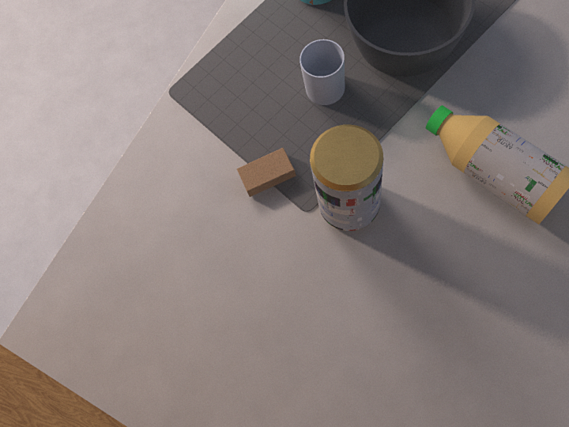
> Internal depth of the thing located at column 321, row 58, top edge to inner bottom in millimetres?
around 56 millimetres
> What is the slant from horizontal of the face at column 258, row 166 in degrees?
around 0 deg
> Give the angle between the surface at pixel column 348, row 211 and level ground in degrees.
around 90 deg
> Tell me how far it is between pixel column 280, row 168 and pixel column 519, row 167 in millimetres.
around 245 millimetres
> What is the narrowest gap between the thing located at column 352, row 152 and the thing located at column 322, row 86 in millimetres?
around 91 millimetres
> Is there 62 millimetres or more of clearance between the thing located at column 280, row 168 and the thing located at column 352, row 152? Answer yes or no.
no
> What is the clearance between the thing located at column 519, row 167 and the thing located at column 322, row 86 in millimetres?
around 107 millimetres
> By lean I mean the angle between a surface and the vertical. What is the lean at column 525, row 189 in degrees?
around 46 deg
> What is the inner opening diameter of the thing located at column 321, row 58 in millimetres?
around 46 millimetres
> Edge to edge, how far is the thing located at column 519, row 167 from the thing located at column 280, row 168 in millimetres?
around 147 millimetres
